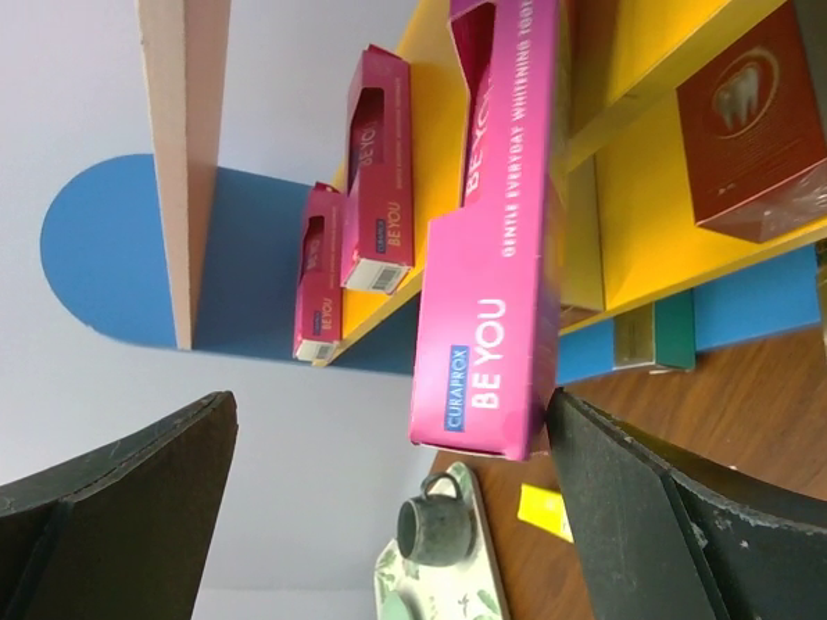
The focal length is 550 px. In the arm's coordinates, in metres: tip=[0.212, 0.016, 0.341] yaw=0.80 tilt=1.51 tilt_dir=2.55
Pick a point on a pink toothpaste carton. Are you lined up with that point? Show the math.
Pink toothpaste carton: pixel (378, 235)
Spot straight below the gripper: (417, 410)
Gap right in the image ≈ -0.091 m
Gap up in the image ≈ 0.140 m
Image right, in the arm's axes = (cos(yaw), sin(yaw)) = (cos(0.80), sin(0.80)) = (0.697, 0.717)
Image up, in the arm's axes = (-sin(yaw), cos(yaw)) = (-0.717, 0.697)
Move = gap right · image right + gap up · image up = -0.091 · (0.697, 0.717) + 0.140 · (-0.717, 0.697) = (-0.164, 0.032) m
Target = tip + move = (0.212, 0.016) + (-0.164, 0.032) = (0.048, 0.048) m
Length of the move = √((-0.164)² + 0.032²) = 0.167 m
Lined up (within 0.02 m)? 0.167 ≥ 0.02, so no
